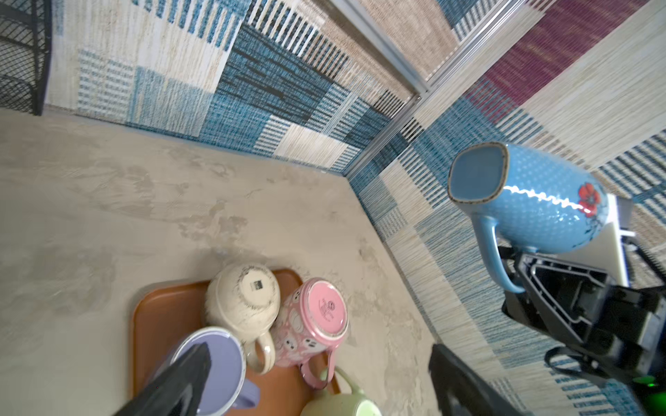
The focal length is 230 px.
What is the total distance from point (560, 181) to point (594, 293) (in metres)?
0.108

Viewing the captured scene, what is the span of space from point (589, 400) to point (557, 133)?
53.6cm

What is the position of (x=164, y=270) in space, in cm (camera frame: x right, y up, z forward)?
(-22.2, -9.3, 33.5)

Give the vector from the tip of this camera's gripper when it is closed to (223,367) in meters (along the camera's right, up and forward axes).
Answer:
(-0.097, -0.108, 0.143)

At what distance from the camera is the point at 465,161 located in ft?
0.654

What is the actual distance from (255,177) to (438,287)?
61.1 centimetres

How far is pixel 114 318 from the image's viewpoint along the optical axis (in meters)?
0.273

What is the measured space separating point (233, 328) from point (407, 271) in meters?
0.634

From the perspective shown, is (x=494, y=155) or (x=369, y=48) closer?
(x=494, y=155)

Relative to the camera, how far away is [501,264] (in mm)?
195

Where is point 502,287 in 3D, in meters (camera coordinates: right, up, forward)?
(0.162, -0.072, 0.205)

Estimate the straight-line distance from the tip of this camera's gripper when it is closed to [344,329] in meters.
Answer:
0.256

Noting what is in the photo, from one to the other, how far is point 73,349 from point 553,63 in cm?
97.0

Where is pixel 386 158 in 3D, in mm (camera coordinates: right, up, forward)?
(243, 142, 844)

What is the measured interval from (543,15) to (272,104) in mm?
688

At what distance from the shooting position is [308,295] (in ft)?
1.024

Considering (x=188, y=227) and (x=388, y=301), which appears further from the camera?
(x=388, y=301)

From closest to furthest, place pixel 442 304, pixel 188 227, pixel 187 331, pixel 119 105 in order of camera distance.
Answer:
pixel 187 331
pixel 188 227
pixel 119 105
pixel 442 304

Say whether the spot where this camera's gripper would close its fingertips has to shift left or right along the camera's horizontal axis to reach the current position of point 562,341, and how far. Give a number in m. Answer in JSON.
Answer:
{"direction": "right", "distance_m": 0.211}

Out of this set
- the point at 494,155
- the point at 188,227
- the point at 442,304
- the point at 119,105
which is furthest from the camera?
the point at 442,304

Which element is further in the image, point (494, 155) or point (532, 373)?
point (532, 373)

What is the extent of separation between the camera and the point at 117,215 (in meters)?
0.337

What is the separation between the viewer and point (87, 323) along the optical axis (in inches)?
10.13

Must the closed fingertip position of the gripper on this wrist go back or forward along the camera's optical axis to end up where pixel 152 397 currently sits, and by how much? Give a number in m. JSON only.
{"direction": "back", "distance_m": 0.030}

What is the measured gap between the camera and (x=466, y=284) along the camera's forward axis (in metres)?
0.650

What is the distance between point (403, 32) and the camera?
555mm

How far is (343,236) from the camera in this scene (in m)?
0.661
